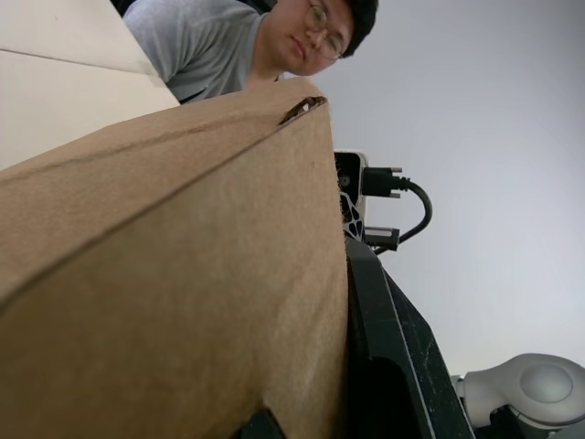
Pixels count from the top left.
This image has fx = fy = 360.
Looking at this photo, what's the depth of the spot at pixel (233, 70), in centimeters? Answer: 79.0 centimeters.
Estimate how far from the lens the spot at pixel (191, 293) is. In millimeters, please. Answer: Estimated at 47 millimeters.
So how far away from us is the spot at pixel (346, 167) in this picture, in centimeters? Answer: 24.2 centimeters.
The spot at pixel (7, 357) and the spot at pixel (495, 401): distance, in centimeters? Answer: About 35.4 centimeters.
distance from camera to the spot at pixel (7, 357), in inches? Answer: Close to 1.4 inches.
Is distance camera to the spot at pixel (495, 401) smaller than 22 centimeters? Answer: No
